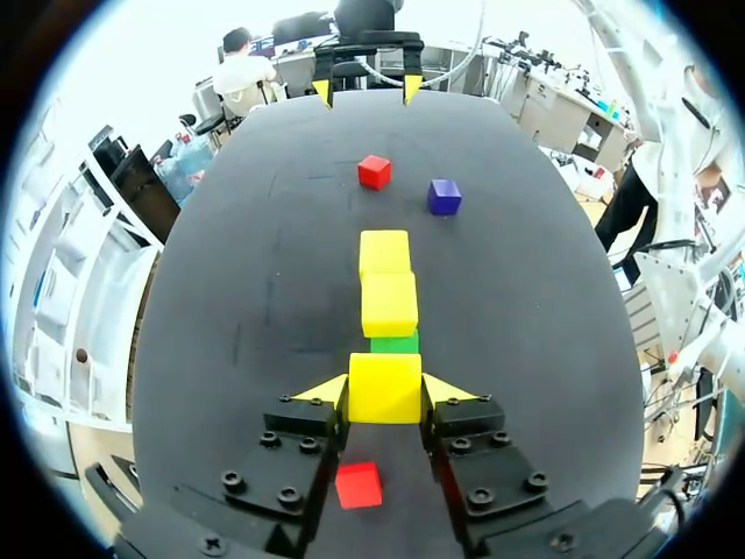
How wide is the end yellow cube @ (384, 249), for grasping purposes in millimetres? 30
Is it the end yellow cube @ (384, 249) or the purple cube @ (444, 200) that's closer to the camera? end yellow cube
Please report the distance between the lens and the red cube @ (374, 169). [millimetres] 276
